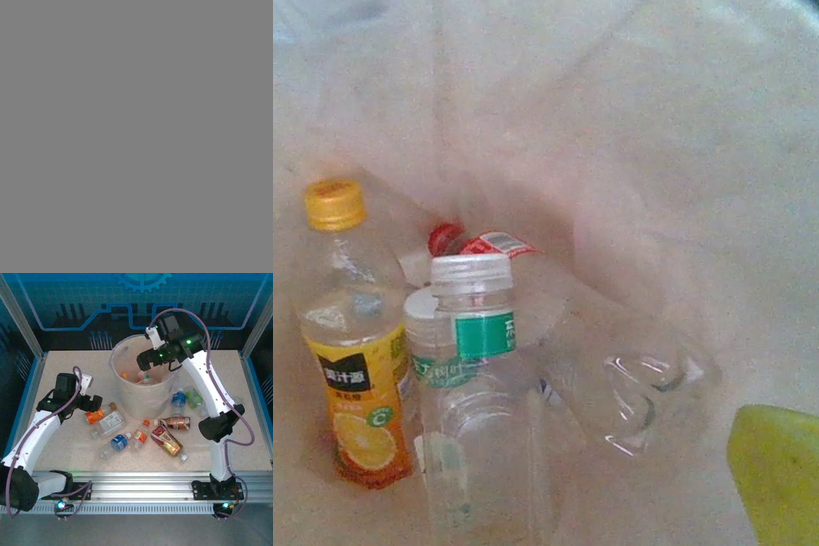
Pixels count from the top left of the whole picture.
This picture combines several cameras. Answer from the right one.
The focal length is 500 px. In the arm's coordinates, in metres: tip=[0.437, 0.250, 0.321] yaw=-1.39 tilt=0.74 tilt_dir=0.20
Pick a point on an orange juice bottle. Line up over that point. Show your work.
Orange juice bottle: pixel (353, 369)
Where the gripper would land: (486, 405)
Gap right in the image: about -0.075 m
Gap up in the image: about 0.018 m
Image right, in the arm's axes = (cos(yaw), sin(yaw)) = (cos(-1.39), sin(-1.39)) = (0.180, -0.984)
Image up, in the arm's axes = (-sin(yaw), cos(yaw)) = (0.984, 0.180)
Move = gap right * image right + gap up * image up = -0.075 * (0.180, -0.984) + 0.018 * (0.984, 0.180) = (0.004, 0.077) m
Goal = tip + move = (0.437, 0.250) + (0.004, 0.077) = (0.441, 0.327) m
Length of the move = sqrt(0.004^2 + 0.077^2) = 0.077 m
Lined up before moving (within 0.02 m)? 0.077 >= 0.02, so no
